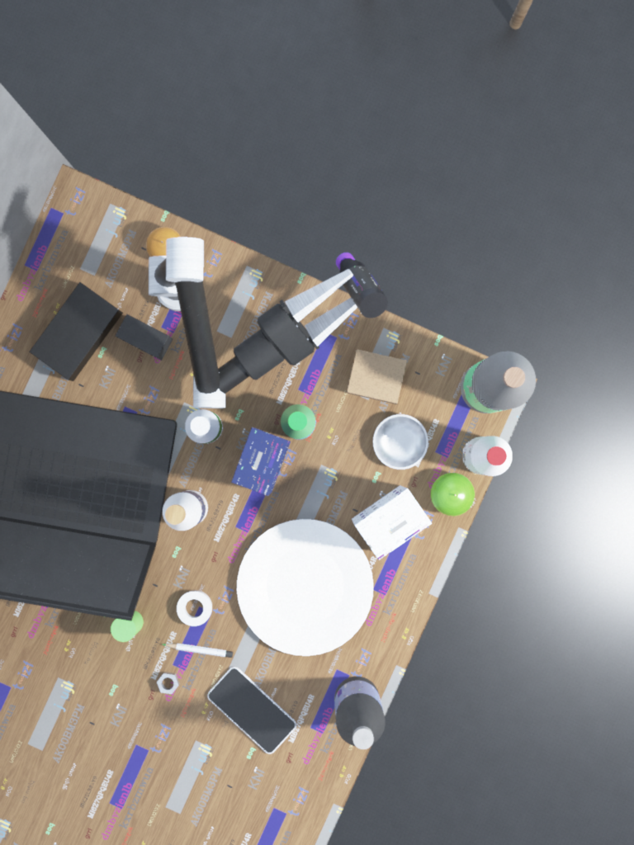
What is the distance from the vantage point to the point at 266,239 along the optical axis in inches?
121.02

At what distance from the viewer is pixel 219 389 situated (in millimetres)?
2065

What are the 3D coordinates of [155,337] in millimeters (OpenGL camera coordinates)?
(-266, 139, -2110)

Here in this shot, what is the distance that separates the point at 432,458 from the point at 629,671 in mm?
1168

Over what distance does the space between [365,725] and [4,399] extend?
817mm

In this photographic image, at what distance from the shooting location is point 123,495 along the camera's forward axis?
2.15 metres

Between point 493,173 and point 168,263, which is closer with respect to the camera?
point 168,263

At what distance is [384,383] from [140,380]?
0.41 meters

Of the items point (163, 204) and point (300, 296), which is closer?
point (300, 296)

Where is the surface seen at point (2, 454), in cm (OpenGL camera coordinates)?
(-53.0, -5.4, -215.7)

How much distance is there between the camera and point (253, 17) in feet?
10.12

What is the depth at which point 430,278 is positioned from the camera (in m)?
3.07

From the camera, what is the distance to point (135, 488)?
7.072ft

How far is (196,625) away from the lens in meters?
2.14

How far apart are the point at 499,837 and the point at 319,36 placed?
1.97 metres

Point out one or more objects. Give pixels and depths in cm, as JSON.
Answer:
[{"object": "box", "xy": [261, 461], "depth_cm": 199.8}]

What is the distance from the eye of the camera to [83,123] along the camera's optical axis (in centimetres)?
308.0

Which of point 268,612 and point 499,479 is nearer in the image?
point 268,612
